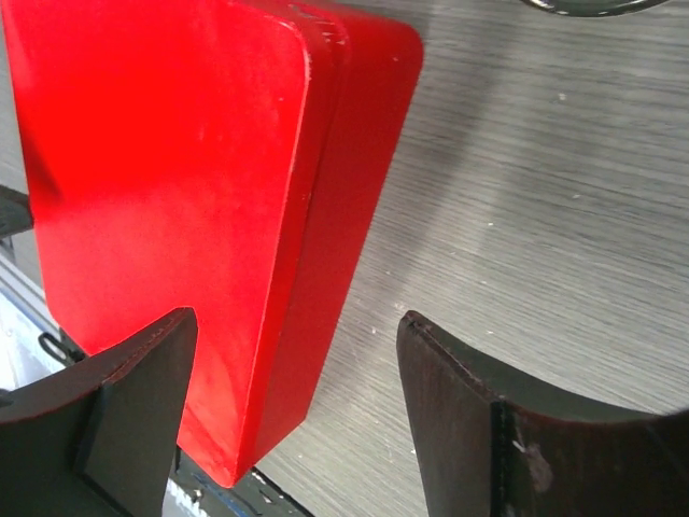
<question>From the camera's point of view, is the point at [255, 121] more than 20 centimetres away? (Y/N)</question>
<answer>N.</answer>
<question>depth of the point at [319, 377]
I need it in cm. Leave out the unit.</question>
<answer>28.4</answer>
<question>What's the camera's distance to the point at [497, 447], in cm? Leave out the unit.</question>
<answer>7.5</answer>
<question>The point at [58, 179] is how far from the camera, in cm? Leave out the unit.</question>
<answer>23.2</answer>
